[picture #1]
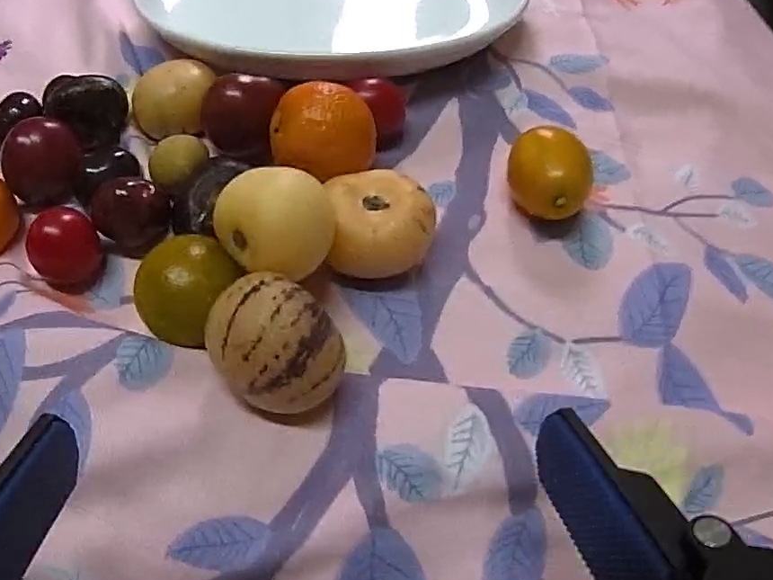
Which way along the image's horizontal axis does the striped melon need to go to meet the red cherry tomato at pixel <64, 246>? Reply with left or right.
left
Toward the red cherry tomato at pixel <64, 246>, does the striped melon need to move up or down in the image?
up
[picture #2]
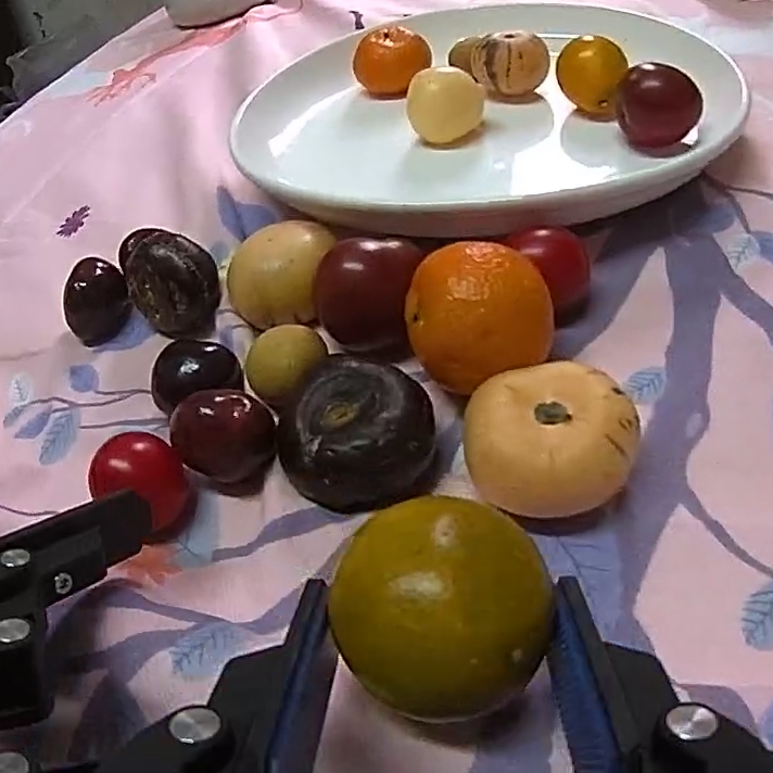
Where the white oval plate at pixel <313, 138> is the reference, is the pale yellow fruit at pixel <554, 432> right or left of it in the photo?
right
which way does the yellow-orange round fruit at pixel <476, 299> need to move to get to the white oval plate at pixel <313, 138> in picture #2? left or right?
left
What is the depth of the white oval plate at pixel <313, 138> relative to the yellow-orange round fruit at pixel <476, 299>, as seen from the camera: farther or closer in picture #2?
farther
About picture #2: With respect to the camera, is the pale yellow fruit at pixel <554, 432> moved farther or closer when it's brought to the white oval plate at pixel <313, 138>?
farther
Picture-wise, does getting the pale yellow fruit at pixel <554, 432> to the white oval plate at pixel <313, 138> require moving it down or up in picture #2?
up
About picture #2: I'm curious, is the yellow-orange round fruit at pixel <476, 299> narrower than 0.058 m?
yes
